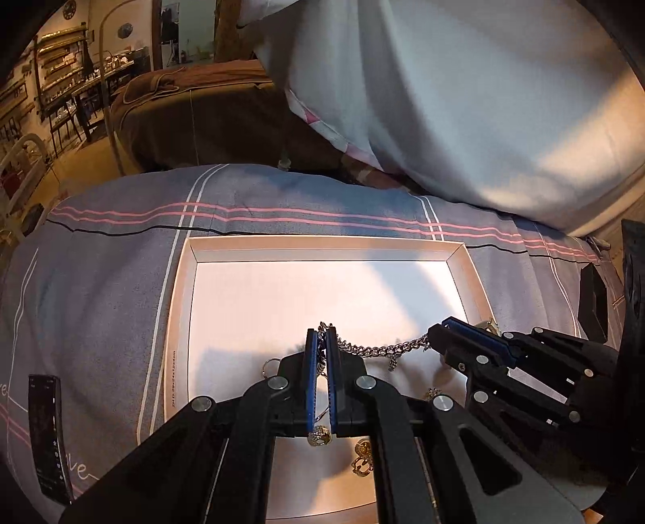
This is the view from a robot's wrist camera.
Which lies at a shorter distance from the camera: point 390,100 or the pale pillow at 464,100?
The pale pillow at 464,100
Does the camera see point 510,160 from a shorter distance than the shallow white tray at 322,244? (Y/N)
N
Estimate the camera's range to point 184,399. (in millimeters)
152 millimeters
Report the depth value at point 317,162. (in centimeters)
53.2 centimeters
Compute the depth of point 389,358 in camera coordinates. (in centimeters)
20.8 centimeters
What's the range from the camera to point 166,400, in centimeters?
12.6 centimeters
